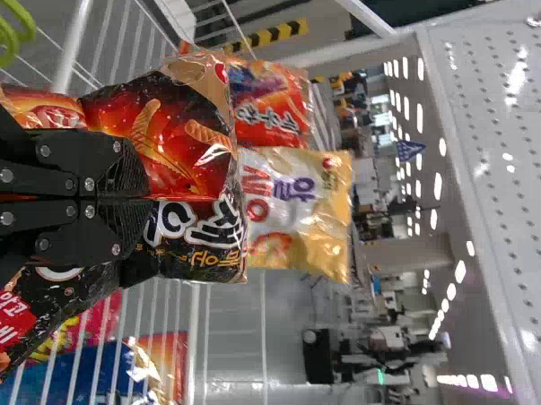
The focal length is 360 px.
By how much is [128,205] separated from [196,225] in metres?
0.04

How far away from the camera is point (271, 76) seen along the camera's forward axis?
1.672ft

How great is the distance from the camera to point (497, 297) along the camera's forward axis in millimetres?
353

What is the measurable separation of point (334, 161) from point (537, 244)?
231mm

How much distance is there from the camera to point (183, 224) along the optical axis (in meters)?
0.18

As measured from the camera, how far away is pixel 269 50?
338.5 centimetres

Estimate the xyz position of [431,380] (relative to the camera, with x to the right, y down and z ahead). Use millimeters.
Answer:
(2718, 3025, 5995)

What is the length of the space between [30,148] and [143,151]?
0.08 meters

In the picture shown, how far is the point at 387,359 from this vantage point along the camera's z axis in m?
3.87

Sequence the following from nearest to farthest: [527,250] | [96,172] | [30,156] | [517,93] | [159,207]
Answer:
[30,156]
[96,172]
[159,207]
[527,250]
[517,93]

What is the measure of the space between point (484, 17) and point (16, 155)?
572 mm

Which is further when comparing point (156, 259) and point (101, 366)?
point (101, 366)

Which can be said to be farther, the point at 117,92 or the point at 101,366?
the point at 101,366

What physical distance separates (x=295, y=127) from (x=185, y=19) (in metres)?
2.53

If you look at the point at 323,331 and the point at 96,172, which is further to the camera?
the point at 323,331

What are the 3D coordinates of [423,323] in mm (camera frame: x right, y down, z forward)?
(2547, 2022, 5915)

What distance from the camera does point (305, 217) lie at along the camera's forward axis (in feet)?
1.31

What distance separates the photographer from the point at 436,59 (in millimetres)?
470

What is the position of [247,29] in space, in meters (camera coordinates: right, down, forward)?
(-0.220, -1.644, 3.293)

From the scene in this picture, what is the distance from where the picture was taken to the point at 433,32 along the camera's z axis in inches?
19.25

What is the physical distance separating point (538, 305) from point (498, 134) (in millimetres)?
196

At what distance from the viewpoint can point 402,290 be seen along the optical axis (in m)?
6.11

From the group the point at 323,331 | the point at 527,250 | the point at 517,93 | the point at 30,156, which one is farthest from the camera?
the point at 323,331
